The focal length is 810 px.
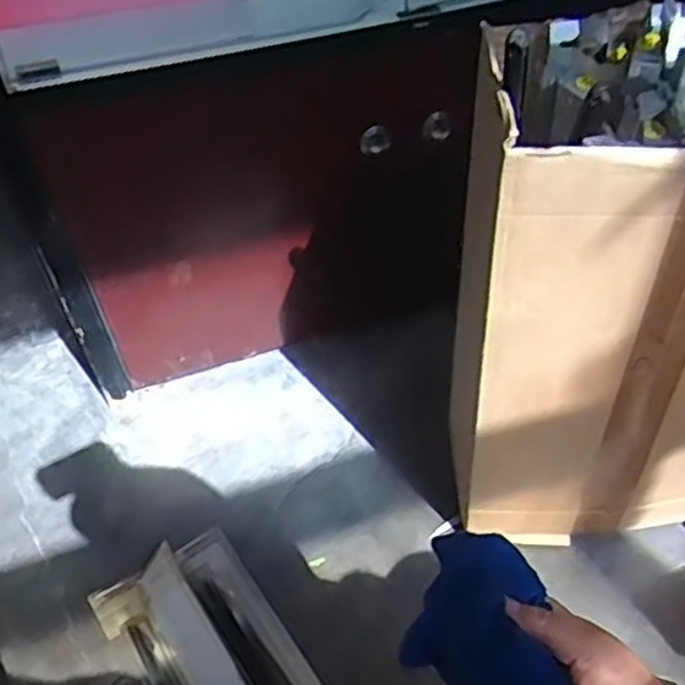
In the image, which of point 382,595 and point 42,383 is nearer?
point 382,595

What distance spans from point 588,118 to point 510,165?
7.7cm

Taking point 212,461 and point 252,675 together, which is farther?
point 212,461

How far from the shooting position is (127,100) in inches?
47.18

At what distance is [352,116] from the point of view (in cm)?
112.7

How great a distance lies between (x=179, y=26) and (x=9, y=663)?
768 millimetres

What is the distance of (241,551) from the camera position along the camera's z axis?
0.990m

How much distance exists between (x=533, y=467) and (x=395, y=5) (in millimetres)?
550

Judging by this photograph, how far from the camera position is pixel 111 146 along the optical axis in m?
1.224

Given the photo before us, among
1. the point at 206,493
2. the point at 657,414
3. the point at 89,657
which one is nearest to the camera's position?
the point at 657,414

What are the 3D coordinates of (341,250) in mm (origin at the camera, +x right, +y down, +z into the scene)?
(1, -133, 1212)

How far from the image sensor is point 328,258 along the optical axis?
1.221 metres

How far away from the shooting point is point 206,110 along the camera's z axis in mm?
1192

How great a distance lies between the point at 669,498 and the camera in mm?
898

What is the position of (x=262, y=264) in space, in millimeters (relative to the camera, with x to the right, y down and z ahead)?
(-117, -113, 1248)

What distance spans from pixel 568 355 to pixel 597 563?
0.364 meters

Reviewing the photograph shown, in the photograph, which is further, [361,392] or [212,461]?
[361,392]

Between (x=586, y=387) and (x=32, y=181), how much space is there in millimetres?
629

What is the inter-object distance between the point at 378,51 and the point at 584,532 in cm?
64.8

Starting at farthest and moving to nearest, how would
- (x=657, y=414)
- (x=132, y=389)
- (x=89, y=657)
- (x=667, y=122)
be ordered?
(x=132, y=389), (x=89, y=657), (x=657, y=414), (x=667, y=122)

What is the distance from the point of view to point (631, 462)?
2.812 ft

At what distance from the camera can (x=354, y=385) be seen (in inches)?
48.04

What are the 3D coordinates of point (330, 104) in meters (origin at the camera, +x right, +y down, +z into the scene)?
(-0.013, -0.315, 1.133)
